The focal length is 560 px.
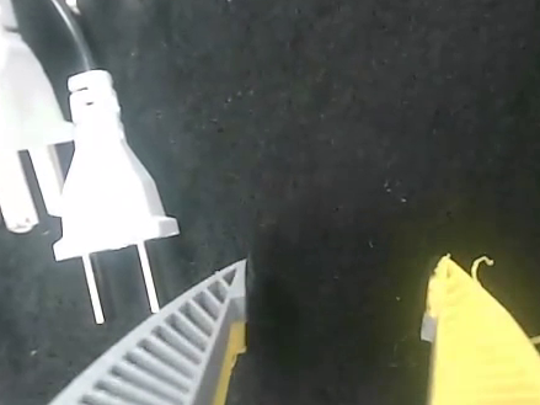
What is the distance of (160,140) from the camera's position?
0.129 metres

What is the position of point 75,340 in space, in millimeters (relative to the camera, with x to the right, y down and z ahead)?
(-45, 32, 132)

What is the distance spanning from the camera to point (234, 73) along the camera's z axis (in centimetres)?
12.7

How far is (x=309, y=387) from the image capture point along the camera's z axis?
0.129 meters

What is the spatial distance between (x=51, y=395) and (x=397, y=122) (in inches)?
4.00

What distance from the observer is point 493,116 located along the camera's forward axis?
0.123 m

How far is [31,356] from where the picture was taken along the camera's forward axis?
13.3cm

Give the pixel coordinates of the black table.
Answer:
[479,60]

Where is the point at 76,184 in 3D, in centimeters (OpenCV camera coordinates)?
(-3.9, -0.4, 11.7)

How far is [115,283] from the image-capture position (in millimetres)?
131

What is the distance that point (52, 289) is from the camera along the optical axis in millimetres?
132

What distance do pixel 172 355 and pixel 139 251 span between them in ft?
0.146

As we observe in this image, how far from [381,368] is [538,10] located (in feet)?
0.288

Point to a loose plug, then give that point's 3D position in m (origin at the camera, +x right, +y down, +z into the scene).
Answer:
(107, 190), at (-0.033, -0.003, 0.116)

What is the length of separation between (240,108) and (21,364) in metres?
0.078

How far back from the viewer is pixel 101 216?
116 millimetres
